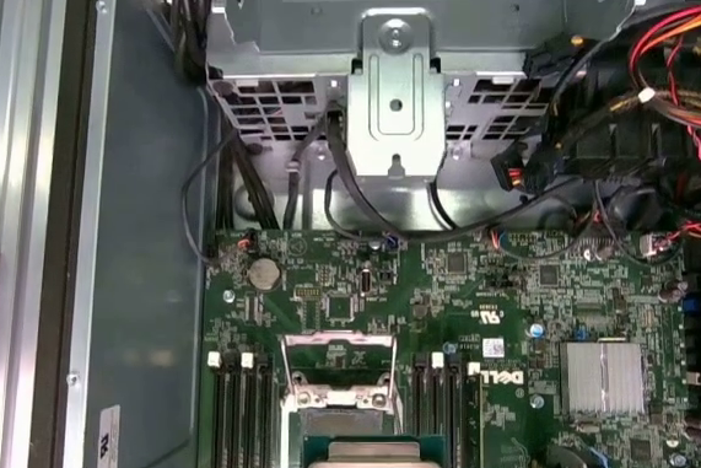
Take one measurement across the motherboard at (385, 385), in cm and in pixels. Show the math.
True size ≈ 30.1 cm
Endpoints: (202, 376), (687, 402)
Size in pixels = √((687 − 202)² + (402 − 376)²) = 486 px
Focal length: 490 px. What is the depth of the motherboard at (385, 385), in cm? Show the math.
Distance from the camera = focal length × true size / size in pixels = 490 × 30.1 / 486 = 30.3 cm
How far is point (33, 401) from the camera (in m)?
0.16
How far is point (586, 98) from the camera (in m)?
0.24
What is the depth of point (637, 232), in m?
0.31
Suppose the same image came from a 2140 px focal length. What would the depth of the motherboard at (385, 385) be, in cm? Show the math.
Distance from the camera = focal length × true size / size in pixels = 2140 × 30.1 / 486 = 132.5 cm
